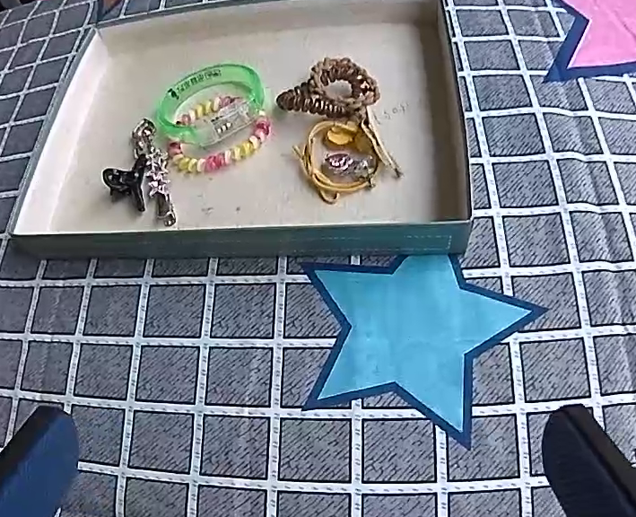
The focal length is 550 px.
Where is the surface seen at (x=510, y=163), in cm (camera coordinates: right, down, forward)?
(12.2, -6.0, 33.2)

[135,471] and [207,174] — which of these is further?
[207,174]

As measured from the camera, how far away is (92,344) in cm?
31.6

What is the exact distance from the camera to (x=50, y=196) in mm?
365

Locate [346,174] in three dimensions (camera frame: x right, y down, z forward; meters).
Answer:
(0.018, -0.052, 0.340)

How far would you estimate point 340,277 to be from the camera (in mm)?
314

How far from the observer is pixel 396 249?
30.7 cm

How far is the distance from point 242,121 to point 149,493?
23.6 centimetres

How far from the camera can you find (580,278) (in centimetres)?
29.0

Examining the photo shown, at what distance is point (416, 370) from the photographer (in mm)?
283

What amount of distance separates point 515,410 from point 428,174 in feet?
0.493

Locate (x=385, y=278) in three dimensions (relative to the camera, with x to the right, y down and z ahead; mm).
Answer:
(38, 11, 310)

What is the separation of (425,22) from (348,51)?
0.068 m

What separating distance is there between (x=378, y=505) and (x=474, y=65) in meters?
0.301

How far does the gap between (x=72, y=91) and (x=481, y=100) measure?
30.9cm

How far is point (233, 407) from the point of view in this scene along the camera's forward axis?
11.34 inches

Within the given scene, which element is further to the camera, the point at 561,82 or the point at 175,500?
the point at 561,82

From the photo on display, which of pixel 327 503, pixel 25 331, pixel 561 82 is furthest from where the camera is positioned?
pixel 561 82

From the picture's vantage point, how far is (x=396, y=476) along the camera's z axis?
26.0 centimetres

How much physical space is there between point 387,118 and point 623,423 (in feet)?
0.784

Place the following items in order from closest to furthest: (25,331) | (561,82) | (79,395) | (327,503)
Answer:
1. (327,503)
2. (79,395)
3. (25,331)
4. (561,82)

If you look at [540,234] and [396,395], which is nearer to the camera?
[396,395]

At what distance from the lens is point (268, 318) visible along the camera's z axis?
0.309 metres
